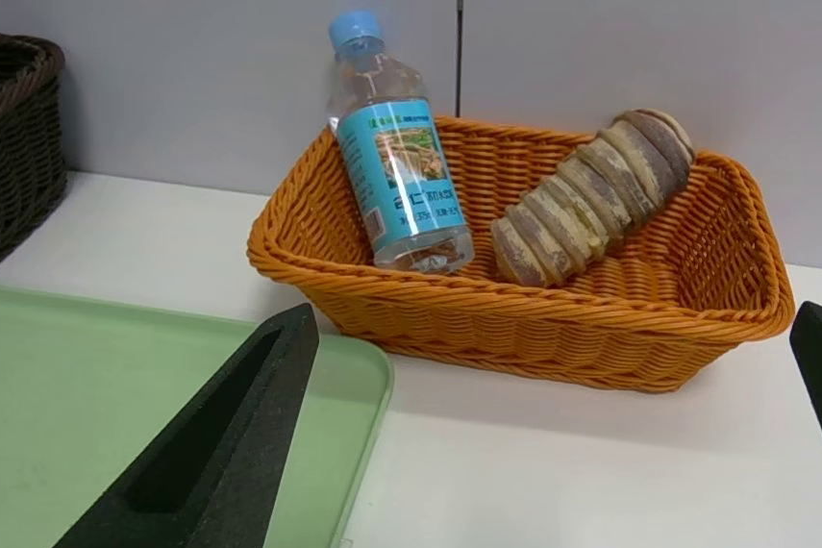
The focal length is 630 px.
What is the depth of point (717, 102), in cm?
42.5
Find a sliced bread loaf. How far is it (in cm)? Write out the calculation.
Location: (594, 193)
Edges: (502, 272), (682, 127)
Apparent size = √((682 − 502)² + (272 − 127)²) = 231 px
True size ≈ 14.9 cm
Depth = focal length × true size / apparent size = 630 × 14.9 / 231 = 40.6 cm
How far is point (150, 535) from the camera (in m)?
0.074
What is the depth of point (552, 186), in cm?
40.5
